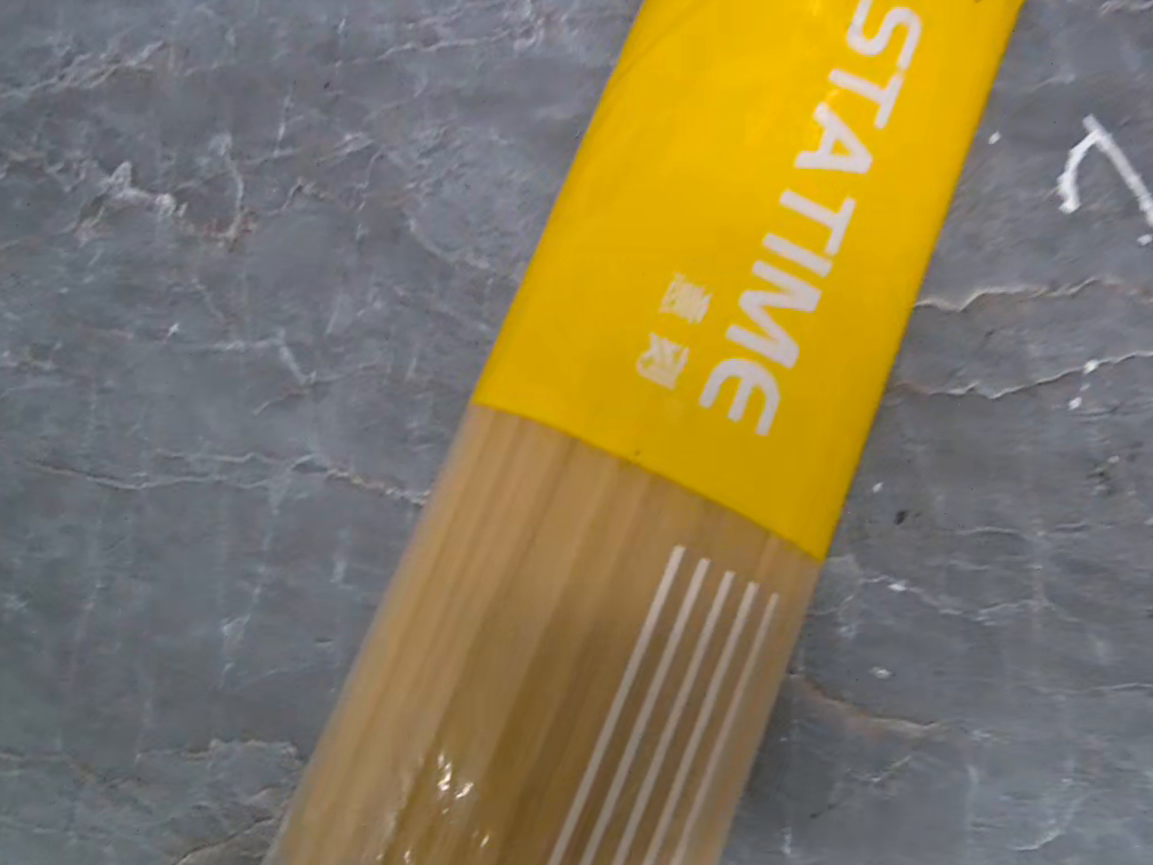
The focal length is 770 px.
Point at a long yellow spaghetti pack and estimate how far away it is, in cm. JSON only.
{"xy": [494, 856], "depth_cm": 14.2}
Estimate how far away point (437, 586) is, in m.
0.15
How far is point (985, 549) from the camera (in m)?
0.18
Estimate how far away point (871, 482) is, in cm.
18.2
